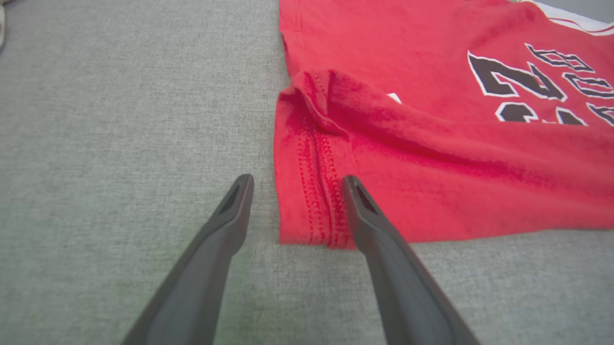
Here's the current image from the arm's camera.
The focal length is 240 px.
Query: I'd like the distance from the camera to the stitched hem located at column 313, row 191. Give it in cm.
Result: 11.1 cm
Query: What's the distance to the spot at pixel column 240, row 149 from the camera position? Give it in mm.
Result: 122 mm
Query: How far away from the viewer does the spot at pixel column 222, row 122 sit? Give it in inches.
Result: 5.0 in
